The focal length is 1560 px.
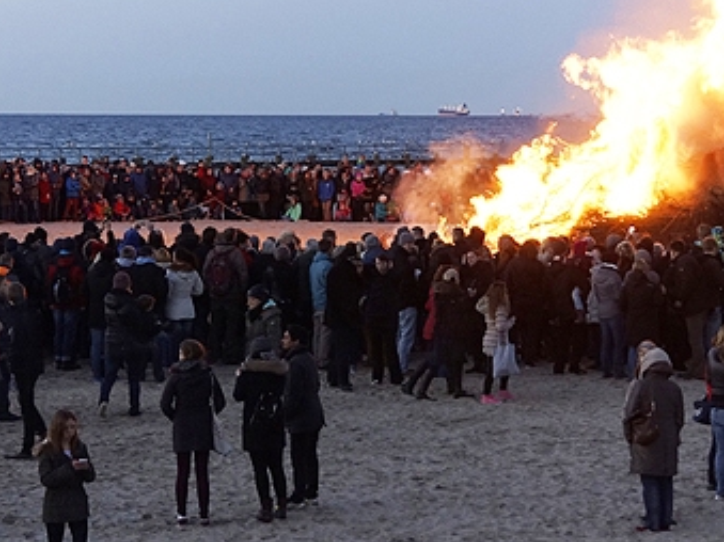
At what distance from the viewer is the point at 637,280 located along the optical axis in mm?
17605

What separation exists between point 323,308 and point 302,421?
5.59 metres

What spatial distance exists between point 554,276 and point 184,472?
7361 mm

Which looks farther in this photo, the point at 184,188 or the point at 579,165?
the point at 184,188

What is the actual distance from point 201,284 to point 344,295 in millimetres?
1854

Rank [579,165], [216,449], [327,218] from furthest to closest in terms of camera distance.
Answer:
1. [327,218]
2. [579,165]
3. [216,449]

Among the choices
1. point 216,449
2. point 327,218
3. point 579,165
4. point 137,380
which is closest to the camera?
point 216,449

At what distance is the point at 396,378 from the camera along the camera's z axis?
18.4 m

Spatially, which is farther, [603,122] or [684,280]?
[603,122]

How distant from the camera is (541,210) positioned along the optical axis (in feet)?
85.5

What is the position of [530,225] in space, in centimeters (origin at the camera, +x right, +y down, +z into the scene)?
(277, -75, 2561)

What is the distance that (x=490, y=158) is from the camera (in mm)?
33916

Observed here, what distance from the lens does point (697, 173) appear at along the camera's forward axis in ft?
85.3

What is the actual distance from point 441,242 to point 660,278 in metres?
2.87

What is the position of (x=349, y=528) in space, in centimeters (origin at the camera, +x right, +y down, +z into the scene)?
(-10, 205, 1257)

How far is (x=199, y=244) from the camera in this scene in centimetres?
1981

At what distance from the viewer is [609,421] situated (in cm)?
1629

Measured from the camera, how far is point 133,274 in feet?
56.6

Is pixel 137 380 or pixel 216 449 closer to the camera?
pixel 216 449

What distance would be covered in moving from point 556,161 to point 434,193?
286 inches

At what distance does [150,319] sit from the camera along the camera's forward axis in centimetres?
1644

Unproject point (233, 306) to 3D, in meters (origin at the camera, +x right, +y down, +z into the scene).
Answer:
(-1.56, 0.43, 19.03)

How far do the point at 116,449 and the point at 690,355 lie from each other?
23.4 feet
